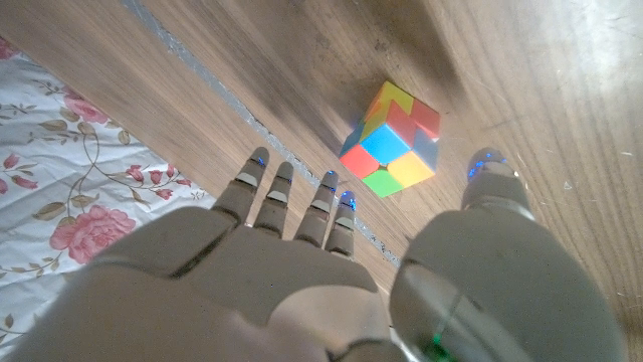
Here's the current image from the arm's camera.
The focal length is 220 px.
Is the cube at <391, 138> in front of the spot at pixel <75, 69>, as seen from the camera? yes
In terms of depth, which comes first from the camera: the spot at pixel <368, 111> or the spot at pixel <302, 132>? spot at pixel <368, 111>
distance from camera to the spot at pixel <271, 92> (mm)? Number only. 211
What distance separates the spot at pixel <148, 154> from the camera (mm)? Number only. 400
how much behind the spot at pixel <498, 47> is the spot at pixel <244, 111>
I need it in mm. Number only. 113
How far is the cube at <391, 138> located from the spot at pixel <368, 111> (mm)? Number only. 43
Let me check the distance from the spot at pixel <271, 92> to the spot at pixel <148, 154>. I need it in mm. Number only. 327
